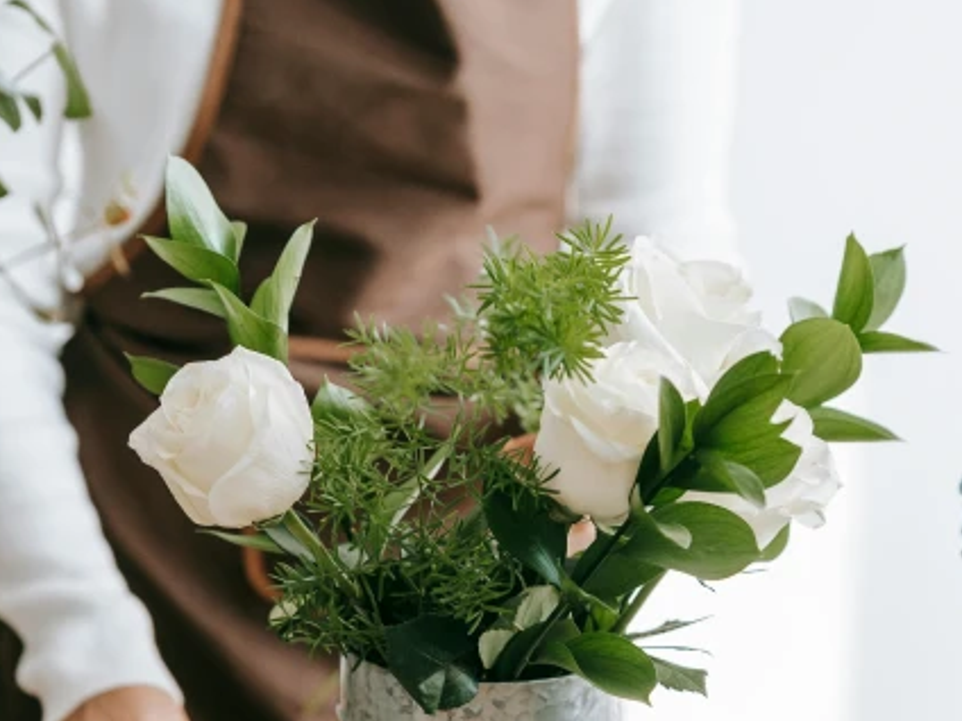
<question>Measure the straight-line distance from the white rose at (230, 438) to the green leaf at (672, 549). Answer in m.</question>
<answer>roughly 0.188m</answer>
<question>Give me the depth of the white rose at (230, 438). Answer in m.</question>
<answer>roughly 1.124m</answer>
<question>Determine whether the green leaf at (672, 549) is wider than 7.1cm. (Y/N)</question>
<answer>N</answer>
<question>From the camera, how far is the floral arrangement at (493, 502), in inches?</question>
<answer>roughly 45.9in</answer>
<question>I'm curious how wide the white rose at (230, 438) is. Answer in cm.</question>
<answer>roughly 7.5cm</answer>
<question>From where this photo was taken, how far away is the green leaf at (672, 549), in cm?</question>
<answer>roughly 113.7cm</answer>
